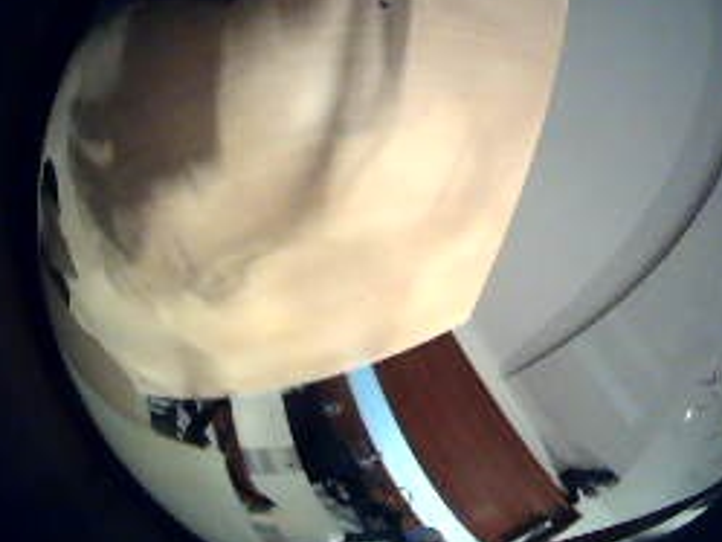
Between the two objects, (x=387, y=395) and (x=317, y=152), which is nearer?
(x=317, y=152)

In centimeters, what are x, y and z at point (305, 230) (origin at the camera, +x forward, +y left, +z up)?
(10.0, 2.5, 1.7)

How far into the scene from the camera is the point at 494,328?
42.63 inches

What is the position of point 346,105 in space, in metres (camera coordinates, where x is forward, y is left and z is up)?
(0.061, 0.008, 0.054)

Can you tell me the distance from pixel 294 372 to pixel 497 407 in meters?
1.420

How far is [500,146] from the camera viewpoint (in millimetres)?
83

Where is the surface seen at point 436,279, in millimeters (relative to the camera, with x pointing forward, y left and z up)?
(169, -59, -9)

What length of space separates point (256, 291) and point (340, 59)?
0.388 feet

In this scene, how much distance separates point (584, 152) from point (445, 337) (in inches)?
56.00

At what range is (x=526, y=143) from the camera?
8.3cm

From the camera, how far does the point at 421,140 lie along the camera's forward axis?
0.075m

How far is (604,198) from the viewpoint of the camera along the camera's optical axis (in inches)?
10.88

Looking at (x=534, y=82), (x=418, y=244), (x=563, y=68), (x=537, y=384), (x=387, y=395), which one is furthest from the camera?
(x=387, y=395)

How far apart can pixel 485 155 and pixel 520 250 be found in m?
0.785

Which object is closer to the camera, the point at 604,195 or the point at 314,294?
the point at 314,294

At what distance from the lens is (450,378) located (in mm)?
1333

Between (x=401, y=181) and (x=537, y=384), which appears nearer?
(x=401, y=181)

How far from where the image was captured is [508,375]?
1066 mm

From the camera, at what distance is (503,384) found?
3.741ft

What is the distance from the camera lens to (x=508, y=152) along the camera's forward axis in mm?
86

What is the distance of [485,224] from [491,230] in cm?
1.3

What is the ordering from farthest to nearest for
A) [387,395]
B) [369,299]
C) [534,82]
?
[387,395], [369,299], [534,82]

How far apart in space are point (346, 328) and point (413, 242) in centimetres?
10.2
